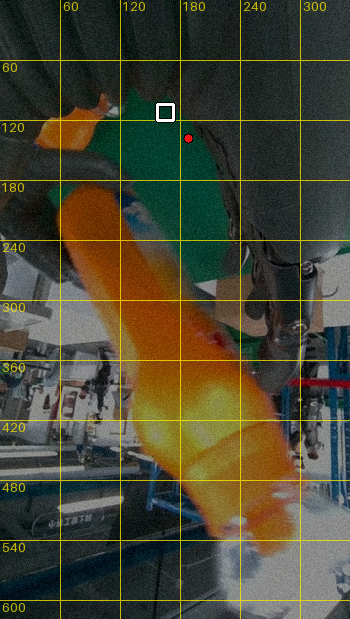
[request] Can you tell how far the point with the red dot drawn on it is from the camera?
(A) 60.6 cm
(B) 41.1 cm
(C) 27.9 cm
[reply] B
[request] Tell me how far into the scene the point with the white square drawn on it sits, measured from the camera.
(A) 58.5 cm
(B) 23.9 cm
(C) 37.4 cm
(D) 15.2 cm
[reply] C
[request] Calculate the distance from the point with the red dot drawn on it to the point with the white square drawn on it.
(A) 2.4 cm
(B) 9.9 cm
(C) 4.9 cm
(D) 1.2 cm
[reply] C
